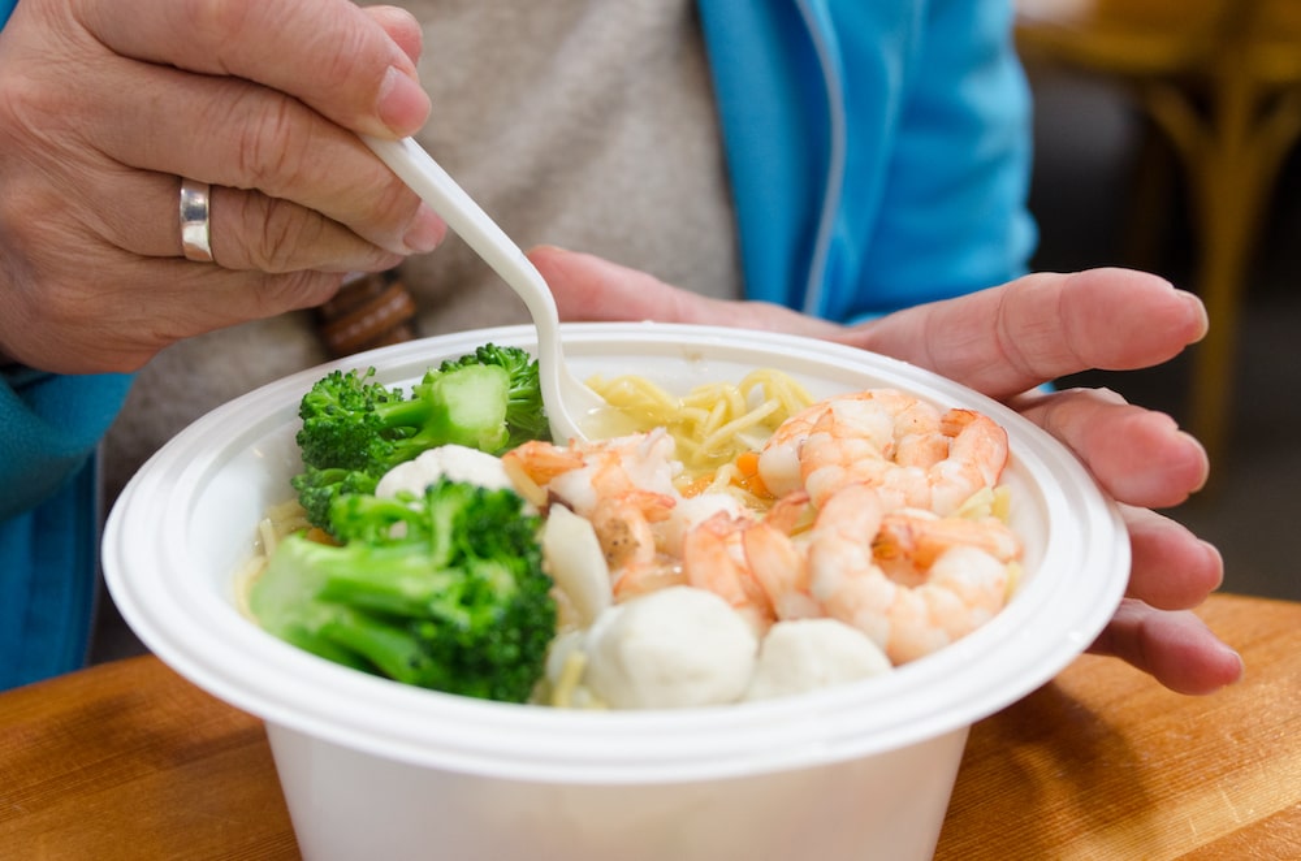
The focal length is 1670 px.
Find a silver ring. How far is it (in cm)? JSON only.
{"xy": [195, 221], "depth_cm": 35.3}
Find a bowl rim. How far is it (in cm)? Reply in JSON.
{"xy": [610, 736], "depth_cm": 27.0}
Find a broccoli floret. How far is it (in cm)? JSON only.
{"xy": [419, 591], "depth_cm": 29.2}
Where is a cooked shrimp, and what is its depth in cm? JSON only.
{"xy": [919, 468], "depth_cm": 35.0}
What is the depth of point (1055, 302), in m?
0.36
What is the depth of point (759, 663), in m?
0.30
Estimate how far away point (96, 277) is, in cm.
36.3
